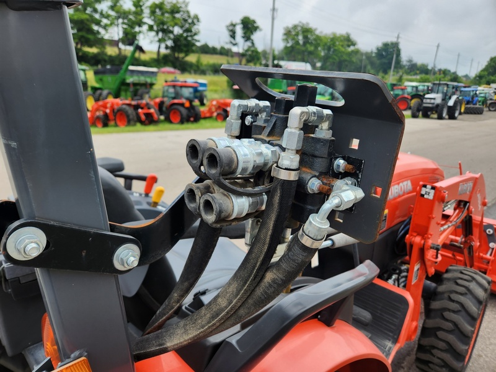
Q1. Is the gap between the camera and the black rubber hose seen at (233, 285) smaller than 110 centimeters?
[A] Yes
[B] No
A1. A

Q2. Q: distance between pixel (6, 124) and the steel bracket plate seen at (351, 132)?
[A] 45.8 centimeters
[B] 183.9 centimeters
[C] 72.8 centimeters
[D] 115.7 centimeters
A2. A

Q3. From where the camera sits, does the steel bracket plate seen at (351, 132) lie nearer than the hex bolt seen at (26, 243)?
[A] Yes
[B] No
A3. B

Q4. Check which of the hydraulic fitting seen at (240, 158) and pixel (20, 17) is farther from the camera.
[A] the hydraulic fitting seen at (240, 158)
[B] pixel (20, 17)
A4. A

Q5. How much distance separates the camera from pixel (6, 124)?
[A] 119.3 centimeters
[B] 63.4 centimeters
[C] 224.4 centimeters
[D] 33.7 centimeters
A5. B

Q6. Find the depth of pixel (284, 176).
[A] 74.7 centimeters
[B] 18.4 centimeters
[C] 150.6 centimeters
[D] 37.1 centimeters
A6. A

